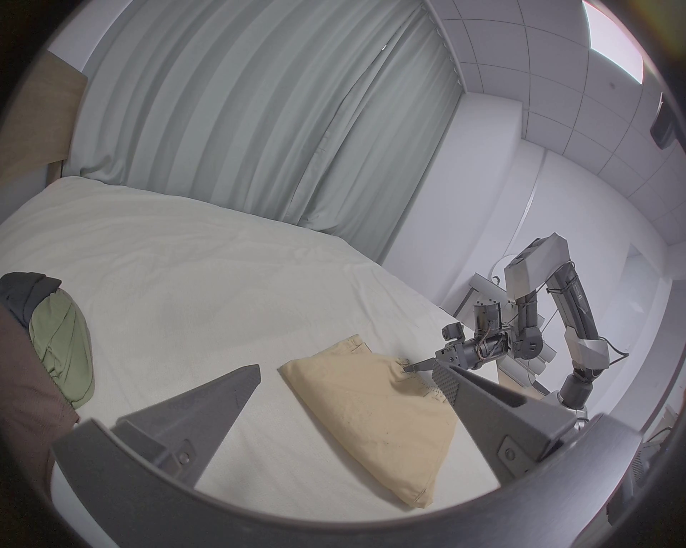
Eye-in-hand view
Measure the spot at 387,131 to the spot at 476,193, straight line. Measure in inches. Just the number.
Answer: 45.0
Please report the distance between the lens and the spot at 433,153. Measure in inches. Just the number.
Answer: 70.2
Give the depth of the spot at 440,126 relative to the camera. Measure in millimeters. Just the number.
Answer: 1601
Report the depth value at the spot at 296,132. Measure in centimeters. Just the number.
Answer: 94.3
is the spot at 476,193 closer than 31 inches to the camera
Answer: no
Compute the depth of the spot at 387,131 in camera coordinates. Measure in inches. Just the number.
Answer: 50.4
